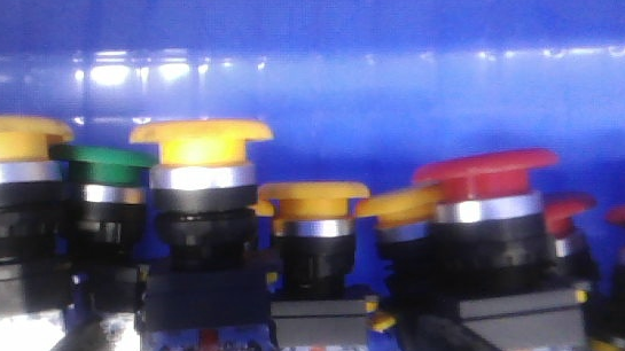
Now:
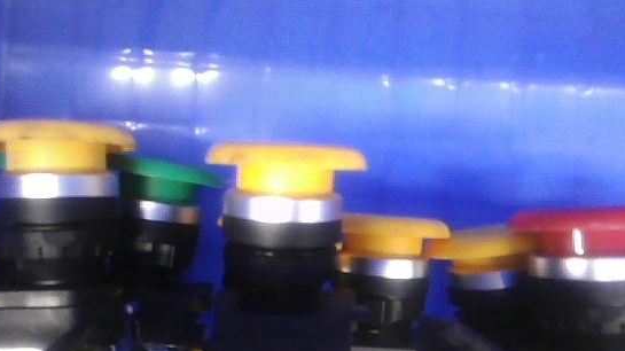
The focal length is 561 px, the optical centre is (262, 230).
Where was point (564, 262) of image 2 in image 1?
[458, 206]
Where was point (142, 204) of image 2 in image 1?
[88, 188]
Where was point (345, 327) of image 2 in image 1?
[263, 278]
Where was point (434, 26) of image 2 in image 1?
[352, 8]
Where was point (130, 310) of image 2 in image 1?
[76, 280]
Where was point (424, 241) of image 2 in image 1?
[349, 202]
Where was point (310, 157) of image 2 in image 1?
[216, 129]
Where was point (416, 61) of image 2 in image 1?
[338, 41]
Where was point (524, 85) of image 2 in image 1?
[439, 55]
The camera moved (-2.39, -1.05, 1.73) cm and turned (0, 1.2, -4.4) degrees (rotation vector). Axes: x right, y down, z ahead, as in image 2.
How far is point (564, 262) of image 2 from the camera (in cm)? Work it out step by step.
Match in image 1: (458, 206)
Lens distortion: small
Without the rotation = (458, 206) rotated by (0, -1.2, 4.4) degrees = (446, 221)
Disparity in x = 446 − 564 = -118 px
Pixels from centre = 446 − 262 = 184 px
Depth = (focal length × move right − pixels from centre × move ahead) / disparity = (561 × (-2.39) − 184 × 1.73) / (-118) = (-1340.79 − 318.32) / (-118) = -1659.11 / (-118) = 14.1 cm
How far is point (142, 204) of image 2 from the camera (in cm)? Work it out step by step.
Match in image 1: (88, 188)
Lens distortion: small
Without the rotation = (88, 188) rotated by (0, -1.2, 4.4) degrees = (79, 174)
Disparity in x = 79 − 142 = -63 px
Pixels from centre = 79 − 262 = -183 px
Depth = (focal length × move right − pixels from centre × move ahead) / disparity = (561 × (-2.39) − (-183) × 1.73) / (-63) = (-1340.79 − (-316.59)) / (-63) = -1024.2 / (-63) = 16.3 cm
